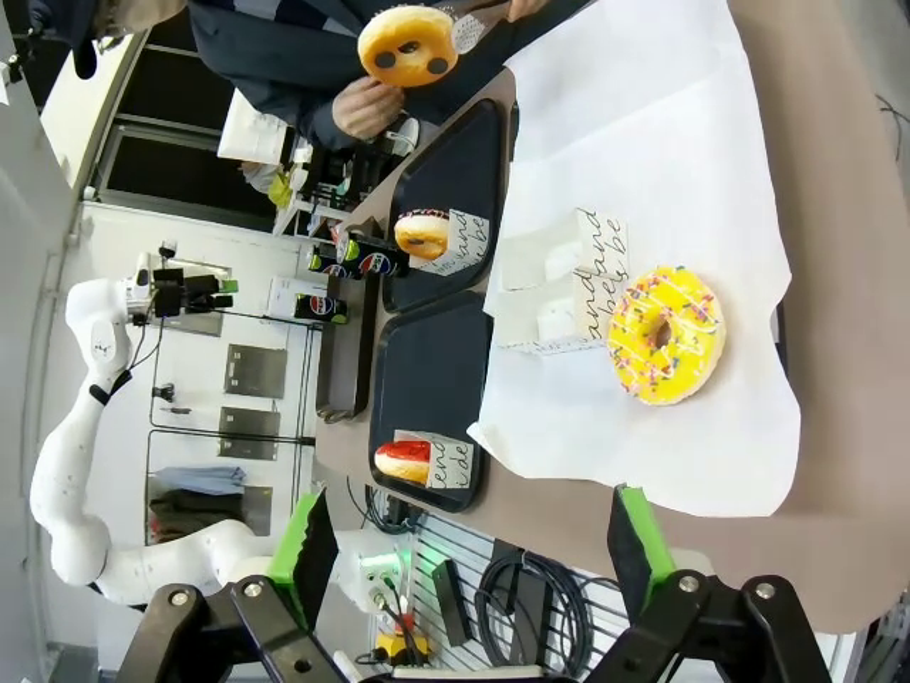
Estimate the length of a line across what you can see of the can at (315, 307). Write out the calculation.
True span ~ 9.1 cm
Edges: (297, 305), (346, 312)
Apparent span = sqrt((346 - 297)**2 + (312 - 305)**2) = 49 px
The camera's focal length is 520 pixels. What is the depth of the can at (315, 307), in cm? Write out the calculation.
Depth = focal length * true span / apparent span = 520 * 9.1 / 49 = 96.6 cm
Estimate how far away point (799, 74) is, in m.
0.259
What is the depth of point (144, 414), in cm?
325.6
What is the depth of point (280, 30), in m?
0.587
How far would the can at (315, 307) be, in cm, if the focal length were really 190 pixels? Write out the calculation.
Depth = focal length * true span / apparent span = 190 * 9.1 / 49 = 35.3 cm
